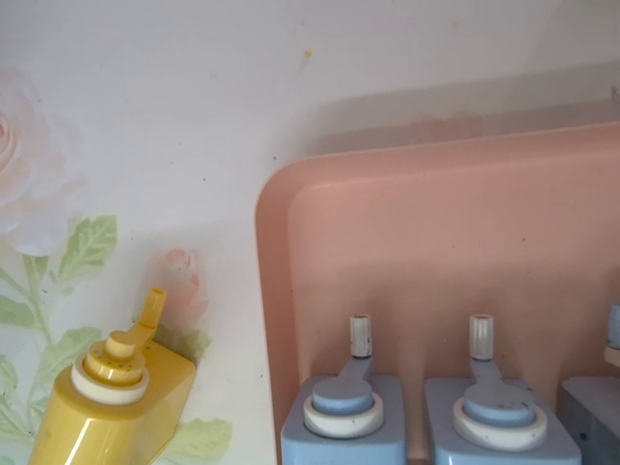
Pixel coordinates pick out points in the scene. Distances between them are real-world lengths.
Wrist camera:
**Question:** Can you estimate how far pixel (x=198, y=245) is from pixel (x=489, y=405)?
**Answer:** Around 17.5 cm, point to point.

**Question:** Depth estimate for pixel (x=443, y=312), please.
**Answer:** I'd say 23.2 cm.

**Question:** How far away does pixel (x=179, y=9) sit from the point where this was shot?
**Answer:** It's roughly 25.1 cm from the lens.

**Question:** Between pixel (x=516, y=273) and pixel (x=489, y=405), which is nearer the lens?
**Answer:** Pixel (x=489, y=405) is nearer.

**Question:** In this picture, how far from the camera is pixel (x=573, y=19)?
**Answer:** 22.1 cm.

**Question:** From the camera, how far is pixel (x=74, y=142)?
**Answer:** That's 26.5 cm.

